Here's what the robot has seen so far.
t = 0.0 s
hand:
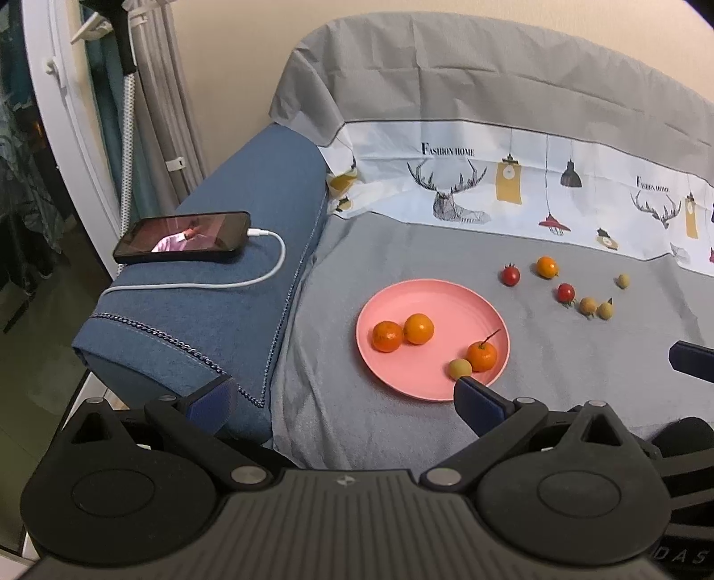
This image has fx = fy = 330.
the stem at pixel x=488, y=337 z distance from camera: 409mm
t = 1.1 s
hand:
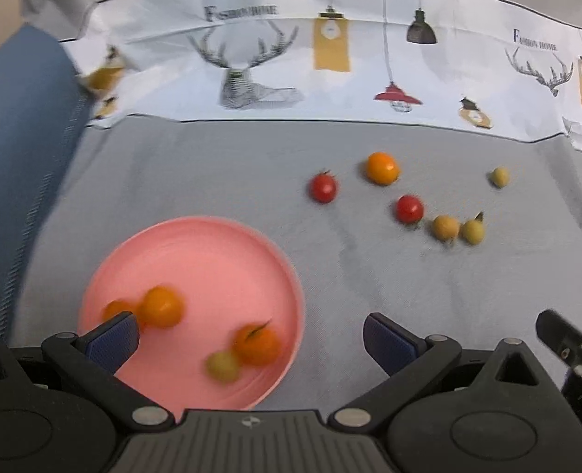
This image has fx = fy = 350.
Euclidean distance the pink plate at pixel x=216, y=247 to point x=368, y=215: 169mm
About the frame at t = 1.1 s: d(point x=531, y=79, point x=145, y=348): 766mm
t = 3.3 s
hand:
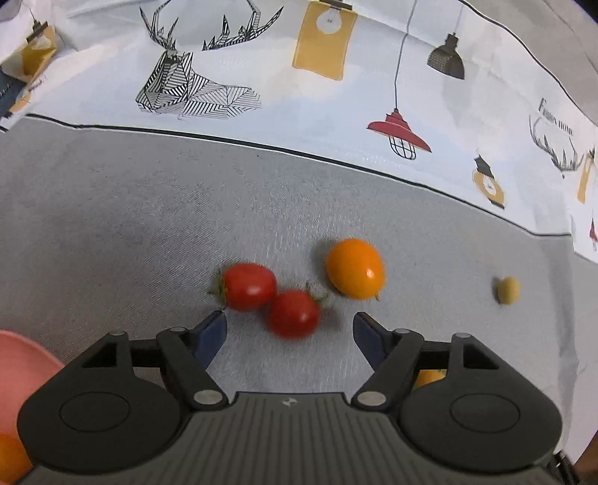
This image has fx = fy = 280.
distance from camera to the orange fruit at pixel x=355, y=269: 168mm
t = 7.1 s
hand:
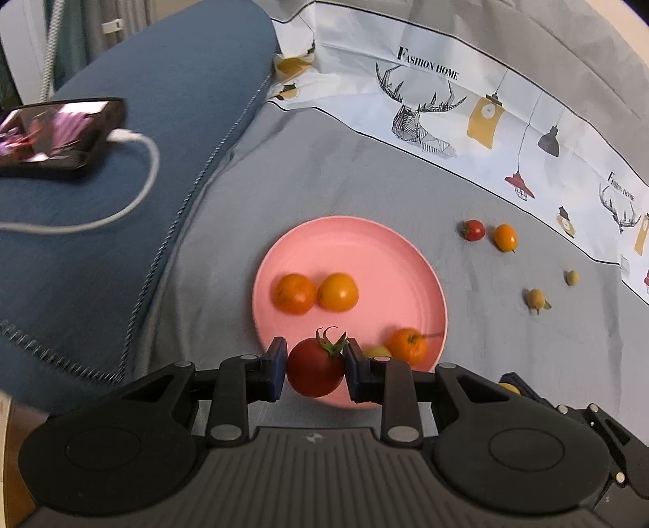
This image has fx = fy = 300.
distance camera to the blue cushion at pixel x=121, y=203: 173mm
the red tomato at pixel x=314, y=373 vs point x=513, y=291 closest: the red tomato at pixel x=314, y=373
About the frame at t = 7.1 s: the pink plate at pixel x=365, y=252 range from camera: 331mm
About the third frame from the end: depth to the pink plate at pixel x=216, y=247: 332mm
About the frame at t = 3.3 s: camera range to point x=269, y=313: 161mm
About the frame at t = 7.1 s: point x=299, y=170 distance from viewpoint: 373mm
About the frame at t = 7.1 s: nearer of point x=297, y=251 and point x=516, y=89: point x=297, y=251
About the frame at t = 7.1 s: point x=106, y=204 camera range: 163mm
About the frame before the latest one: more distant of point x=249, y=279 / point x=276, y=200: point x=276, y=200
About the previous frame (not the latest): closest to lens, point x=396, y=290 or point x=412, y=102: point x=396, y=290
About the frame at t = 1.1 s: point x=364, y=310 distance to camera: 315mm
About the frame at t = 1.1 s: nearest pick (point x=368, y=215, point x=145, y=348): point x=145, y=348
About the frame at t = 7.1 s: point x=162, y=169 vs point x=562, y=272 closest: point x=162, y=169
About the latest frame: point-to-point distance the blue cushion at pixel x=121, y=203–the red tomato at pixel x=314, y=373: 168mm
